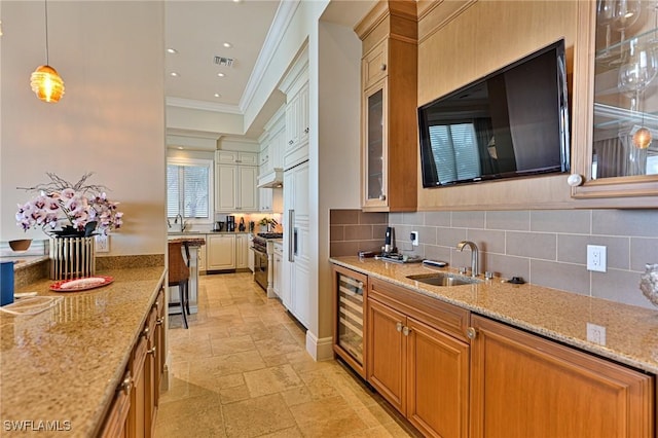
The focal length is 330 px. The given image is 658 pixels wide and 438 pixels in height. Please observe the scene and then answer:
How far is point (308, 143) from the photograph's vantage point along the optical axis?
10.6ft

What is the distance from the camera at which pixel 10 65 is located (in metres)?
1.97

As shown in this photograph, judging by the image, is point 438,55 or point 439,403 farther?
point 438,55

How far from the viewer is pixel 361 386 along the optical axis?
8.21 ft

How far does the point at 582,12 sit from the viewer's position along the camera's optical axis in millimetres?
1361

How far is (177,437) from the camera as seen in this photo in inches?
76.3

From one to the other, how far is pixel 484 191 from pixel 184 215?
258 inches

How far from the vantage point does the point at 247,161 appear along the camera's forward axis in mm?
7445

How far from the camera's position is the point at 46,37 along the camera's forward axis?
2.03m

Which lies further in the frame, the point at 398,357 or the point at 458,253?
the point at 458,253

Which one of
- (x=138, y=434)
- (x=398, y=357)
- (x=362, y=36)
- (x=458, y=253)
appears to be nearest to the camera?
(x=138, y=434)

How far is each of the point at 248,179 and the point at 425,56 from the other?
5.50 metres

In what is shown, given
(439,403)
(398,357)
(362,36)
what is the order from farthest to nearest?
(362,36)
(398,357)
(439,403)

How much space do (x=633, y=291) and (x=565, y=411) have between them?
2.25ft

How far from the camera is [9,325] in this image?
3.53ft

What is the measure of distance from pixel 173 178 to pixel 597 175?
7.28 metres

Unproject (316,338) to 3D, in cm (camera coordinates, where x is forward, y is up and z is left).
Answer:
(298, -109, 12)

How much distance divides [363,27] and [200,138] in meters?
4.92

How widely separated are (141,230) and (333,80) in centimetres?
202

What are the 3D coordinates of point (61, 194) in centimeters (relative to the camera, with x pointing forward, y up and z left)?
(179, 13, 147)

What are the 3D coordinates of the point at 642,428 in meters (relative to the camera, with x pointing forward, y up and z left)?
(0.94, -0.61, -0.91)

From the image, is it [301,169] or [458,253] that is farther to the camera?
[301,169]

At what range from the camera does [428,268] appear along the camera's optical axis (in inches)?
94.0
